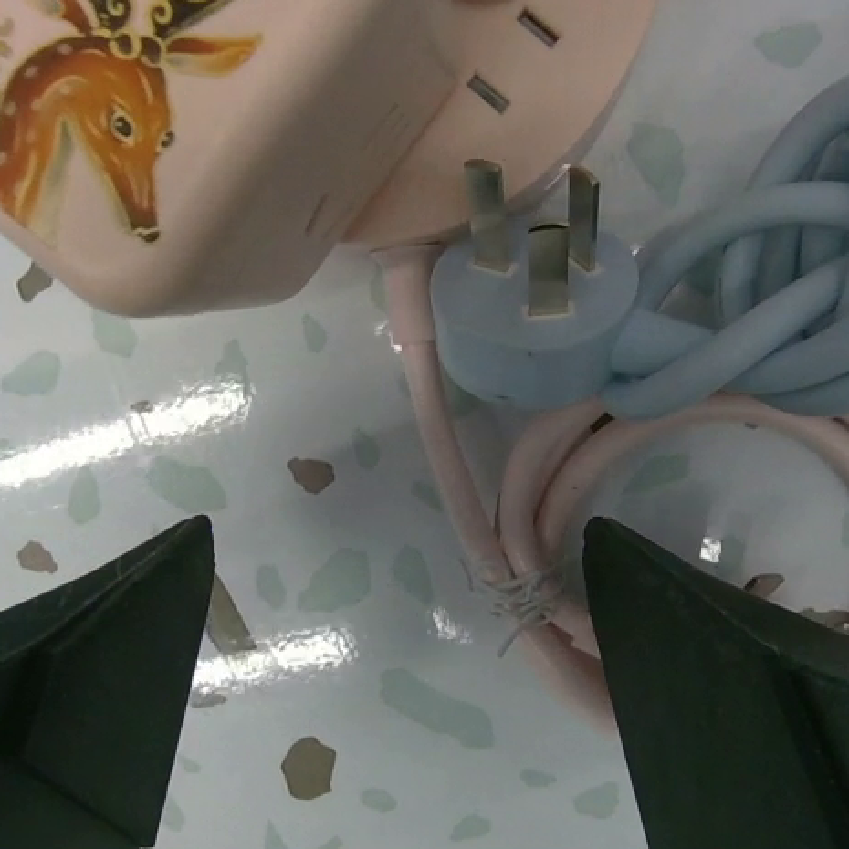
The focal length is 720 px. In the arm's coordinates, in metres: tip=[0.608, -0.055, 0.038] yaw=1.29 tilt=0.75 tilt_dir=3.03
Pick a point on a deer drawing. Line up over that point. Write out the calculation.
Deer drawing: pixel (90, 90)
Spot straight below the gripper: (410, 514)
Offset right in the image ~ -0.020 m
Offset up in the image ~ 0.064 m
Image right, in the arm's axes = (cos(yaw), sin(yaw)) = (cos(1.29), sin(1.29)) = (0.277, 0.961)
Image up, in the arm's axes = (-sin(yaw), cos(yaw)) = (-0.961, 0.277)
Move = offset right * image right + offset up * image up = -0.020 * (0.277, 0.961) + 0.064 * (-0.961, 0.277) = (-0.067, -0.001) m
New position = tip + move = (0.608, -0.055) + (-0.067, -0.001) = (0.541, -0.056) m
Distance to move = sqrt((-0.067)**2 + (-0.001)**2) = 0.067 m
Lined up before moving (within 0.02 m)? 0.067 >= 0.02, so no
